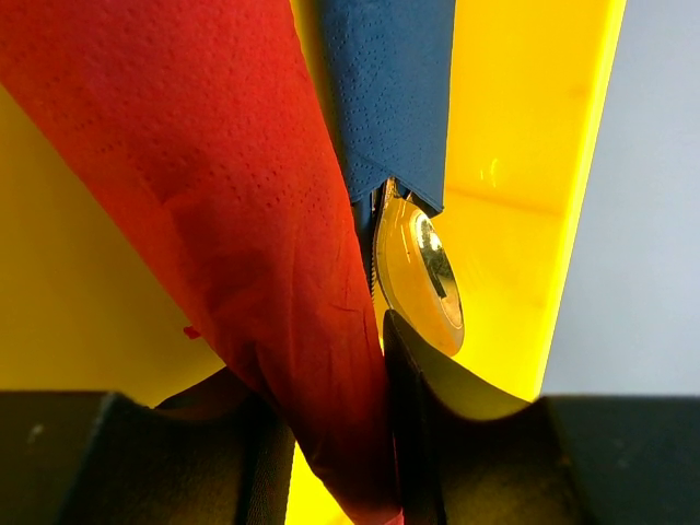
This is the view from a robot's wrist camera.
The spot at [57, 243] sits 9 centimeters from the camera.
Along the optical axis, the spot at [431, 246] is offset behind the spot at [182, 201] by 10 centimeters.
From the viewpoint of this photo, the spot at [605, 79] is 13 centimeters away.
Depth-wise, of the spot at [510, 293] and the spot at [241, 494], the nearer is the spot at [241, 494].
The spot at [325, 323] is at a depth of 9 centimeters.
